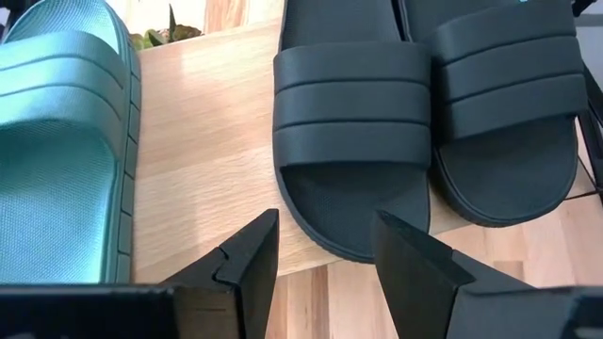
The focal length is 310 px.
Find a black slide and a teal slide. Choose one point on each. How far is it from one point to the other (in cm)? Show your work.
Black slide: at (352, 136), depth ≈ 16.5 cm
Teal slide: at (70, 65), depth ≈ 17.6 cm
Difference across the image ≈ 16.9 cm
Depth difference = 17.6 − 16.5 = 1.1 cm
Distance = √(difference across the image² + depth difference²) = √(16.9² + 1.1²) = 16.9 cm
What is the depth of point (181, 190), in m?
0.211
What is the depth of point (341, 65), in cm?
16.8
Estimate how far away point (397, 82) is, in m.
0.165
